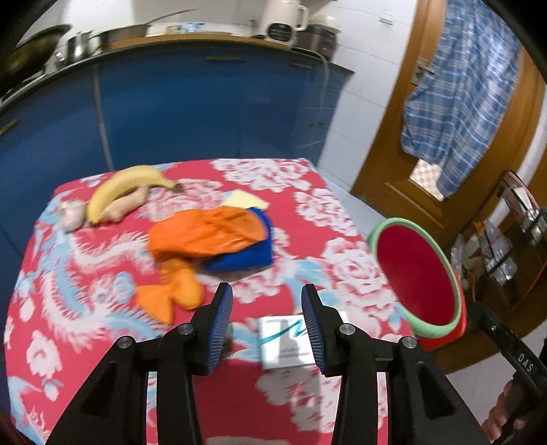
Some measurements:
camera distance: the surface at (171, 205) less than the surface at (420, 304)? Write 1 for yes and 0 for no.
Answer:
1
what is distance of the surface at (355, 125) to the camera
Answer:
around 1104 millimeters
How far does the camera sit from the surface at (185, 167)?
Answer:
around 352 millimeters
